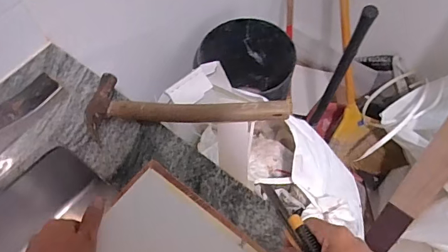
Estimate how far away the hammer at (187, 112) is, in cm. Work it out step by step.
Opposite edges: (86, 120), (290, 96)
True size parallel to the image plane ~ 30.0 cm
Size in the image = sqrt((290 - 86)**2 + (120 - 96)**2) = 205 px
Focal length ~ 400 px
Depth = focal length * true size / size in the image = 400 * 30.0 / 205 = 58.5 cm
